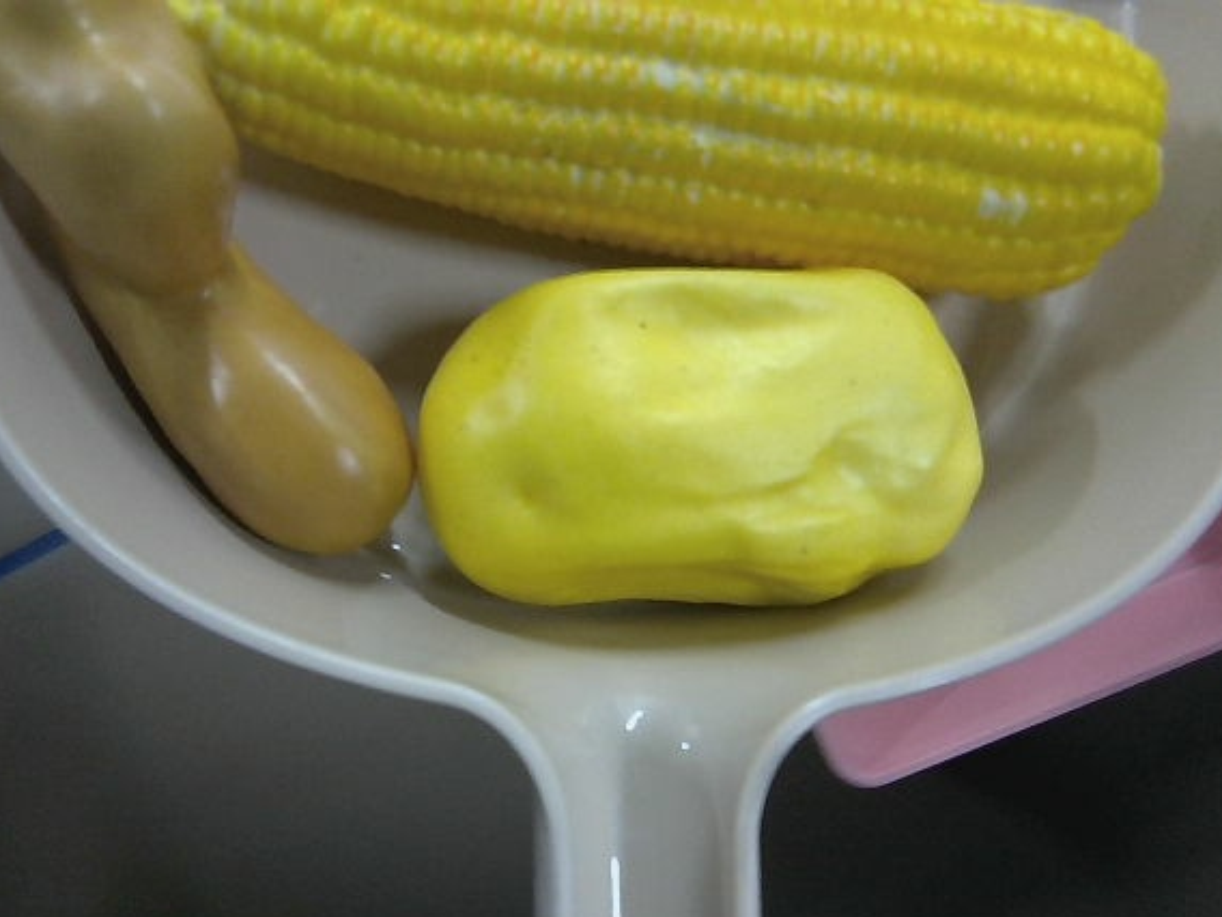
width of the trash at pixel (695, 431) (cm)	5.3
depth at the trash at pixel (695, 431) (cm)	15.2
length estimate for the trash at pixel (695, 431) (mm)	93
